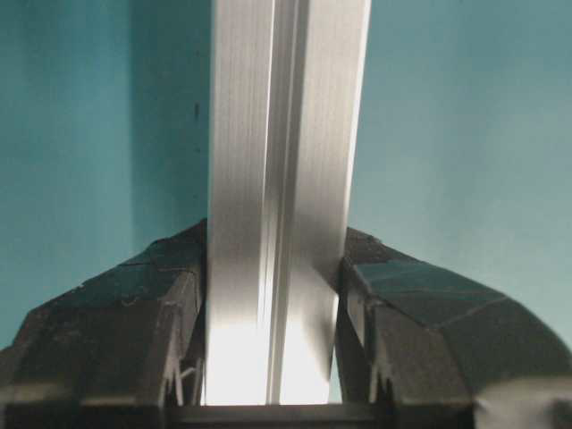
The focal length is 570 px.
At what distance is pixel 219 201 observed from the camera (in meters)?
0.116

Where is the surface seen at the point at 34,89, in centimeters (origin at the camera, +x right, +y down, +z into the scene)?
(-8.8, -4.4, 20.7)

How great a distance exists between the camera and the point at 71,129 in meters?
0.212

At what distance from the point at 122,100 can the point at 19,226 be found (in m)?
0.068

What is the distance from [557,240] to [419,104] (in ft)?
0.268

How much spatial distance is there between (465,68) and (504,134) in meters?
0.030

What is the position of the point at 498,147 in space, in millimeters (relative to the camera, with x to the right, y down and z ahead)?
(84, -24, 214)

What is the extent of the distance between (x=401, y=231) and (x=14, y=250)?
15.6cm

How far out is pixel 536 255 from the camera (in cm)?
23.0

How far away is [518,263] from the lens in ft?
0.760

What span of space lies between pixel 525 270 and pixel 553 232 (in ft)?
0.062

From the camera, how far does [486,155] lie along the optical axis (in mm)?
216

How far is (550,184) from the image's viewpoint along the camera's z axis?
0.220m

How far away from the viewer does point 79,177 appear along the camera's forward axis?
22.0 centimetres

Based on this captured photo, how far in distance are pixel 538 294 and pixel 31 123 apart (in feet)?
0.700

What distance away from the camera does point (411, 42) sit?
0.660ft

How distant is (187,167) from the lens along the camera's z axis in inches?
8.57

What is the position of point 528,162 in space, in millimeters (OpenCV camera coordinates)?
(97, -19, 217)
